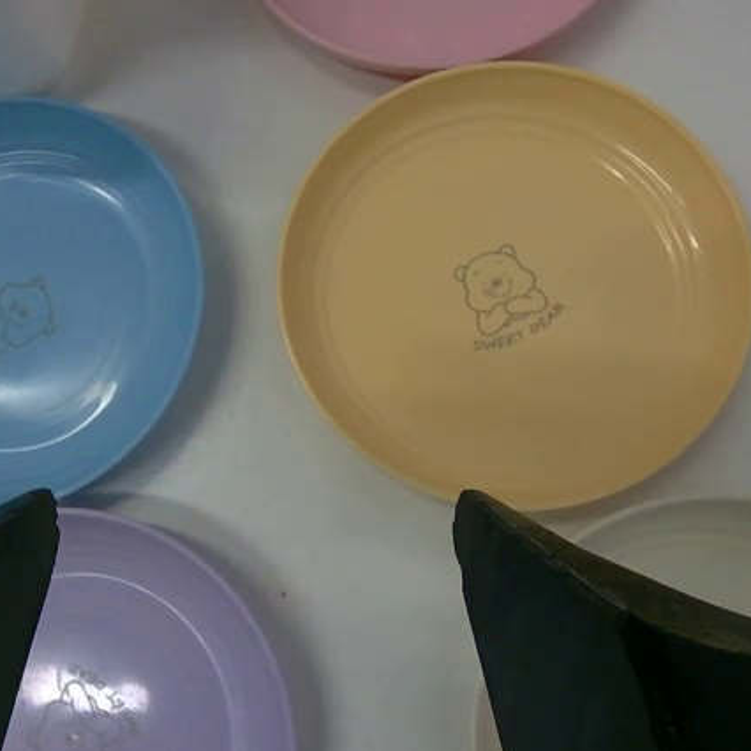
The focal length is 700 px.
> Does the pink plate at (394, 36) have to shift right to be in line with the gripper, which stays put?
(A) No
(B) Yes
A
> If the gripper moves 23 cm straight forward, do its fingertips undershoot the position level with the yellow plate at (519, 268)?
(A) Yes
(B) No
B
> To end up at the yellow plate at (519, 268), should the pink plate at (394, 36) be nudged left or right?
(A) right
(B) left
A
> in the photo, does the yellow plate at (519, 268) have to go down or up to get to the pink plate at (394, 36)?
(A) up
(B) down
A
